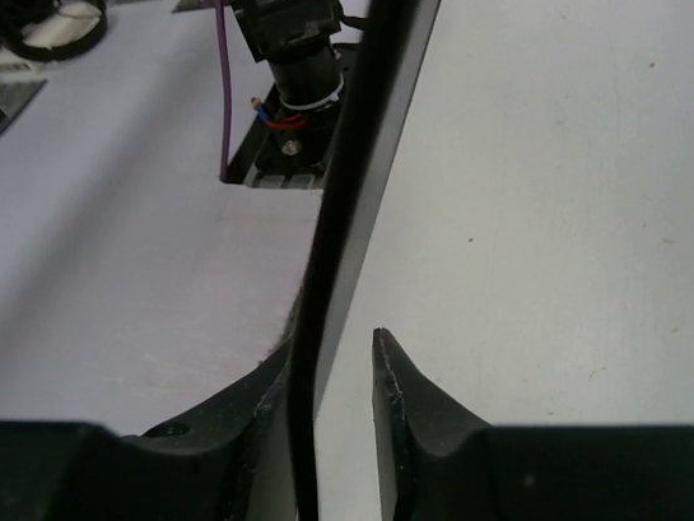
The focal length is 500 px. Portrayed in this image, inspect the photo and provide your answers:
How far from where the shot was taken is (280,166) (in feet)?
1.520

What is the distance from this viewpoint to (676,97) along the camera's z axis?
15.58 inches

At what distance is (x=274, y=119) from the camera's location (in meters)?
0.500

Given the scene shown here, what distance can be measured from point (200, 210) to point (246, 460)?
1.372ft

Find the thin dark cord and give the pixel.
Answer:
(224, 80)

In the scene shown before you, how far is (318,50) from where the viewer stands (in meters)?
0.444

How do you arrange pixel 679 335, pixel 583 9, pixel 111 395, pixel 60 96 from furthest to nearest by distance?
pixel 60 96 > pixel 583 9 > pixel 111 395 > pixel 679 335

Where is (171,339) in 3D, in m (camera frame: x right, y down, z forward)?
(-0.130, 0.059, 0.370)

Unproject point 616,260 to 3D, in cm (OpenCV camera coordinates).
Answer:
(17.5, 0.0, 31.6)

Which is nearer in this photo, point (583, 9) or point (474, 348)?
point (474, 348)

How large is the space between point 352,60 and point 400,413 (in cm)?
51.4

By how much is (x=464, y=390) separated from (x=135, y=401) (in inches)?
8.73

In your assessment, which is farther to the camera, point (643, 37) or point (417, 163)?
point (643, 37)

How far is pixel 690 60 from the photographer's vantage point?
41.9 centimetres

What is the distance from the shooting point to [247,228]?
0.426 meters

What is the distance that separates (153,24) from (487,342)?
0.718 metres

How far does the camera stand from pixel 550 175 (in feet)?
1.241

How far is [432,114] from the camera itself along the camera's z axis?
1.515ft
